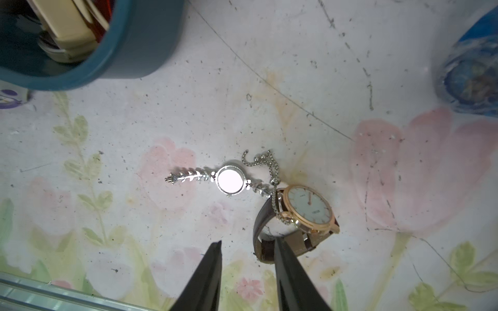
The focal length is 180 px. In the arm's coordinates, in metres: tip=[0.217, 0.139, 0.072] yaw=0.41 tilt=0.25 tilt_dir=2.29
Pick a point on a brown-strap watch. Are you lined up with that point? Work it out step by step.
Brown-strap watch: at (308, 209)
Spot straight below the gripper: (252, 196)
Offset right in the picture ≈ 0.041 m
Offset up in the picture ≈ 0.005 m, ignoring height (the point only appears below the landing spot because of the viewpoint)
Picture right, in the arm's axes = (cos(yaw), sin(yaw)) = (cos(0.41), sin(0.41)) = (0.917, 0.399)
Picture up, in the arm's axes = (-sin(yaw), cos(yaw)) = (-0.399, 0.917)
Move = offset right × picture right + offset up × picture up = 0.041 × (0.917, 0.399) + 0.005 × (-0.399, 0.917) = (0.036, 0.021) m
New position = tip + move = (0.217, 0.139) + (0.036, 0.021) = (0.253, 0.160) m
Distance to move = √(0.036² + 0.021²) = 0.042 m
Lined up (within 0.02 m)? 0.042 ≥ 0.02, so no
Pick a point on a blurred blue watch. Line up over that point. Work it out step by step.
Blurred blue watch: at (231, 180)
Spot straight below the gripper: (252, 196)
Offset right in the picture ≈ -0.018 m
Offset up in the picture ≈ 0.017 m
Picture right, in the arm's axes = (cos(yaw), sin(yaw)) = (cos(0.41), sin(0.41)) = (0.917, 0.399)
Picture up, in the arm's axes = (-sin(yaw), cos(yaw)) = (-0.399, 0.917)
Move = offset right × picture right + offset up × picture up = -0.018 × (0.917, 0.399) + 0.017 × (-0.399, 0.917) = (-0.023, 0.008) m
New position = tip + move = (0.217, 0.139) + (-0.023, 0.008) = (0.194, 0.147) m
Distance to move = √((-0.023)² + 0.008²) = 0.024 m
Already lined up (within 0.02 m)? 0.024 ≥ 0.02, so no
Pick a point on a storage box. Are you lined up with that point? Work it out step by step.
Storage box: at (139, 46)
Spot straight below the gripper: (252, 196)
Offset right in the picture ≈ -0.057 m
Offset up in the picture ≈ 0.100 m
Picture right, in the arm's axes = (cos(yaw), sin(yaw)) = (cos(0.41), sin(0.41)) = (0.917, 0.399)
Picture up, in the arm's axes = (-sin(yaw), cos(yaw)) = (-0.399, 0.917)
Move = offset right × picture right + offset up × picture up = -0.057 × (0.917, 0.399) + 0.100 × (-0.399, 0.917) = (-0.092, 0.069) m
New position = tip + move = (0.217, 0.139) + (-0.092, 0.069) = (0.125, 0.208) m
Distance to move = √((-0.092)² + 0.069²) = 0.115 m
Lined up (within 0.02 m)? 0.115 ≥ 0.02, so no
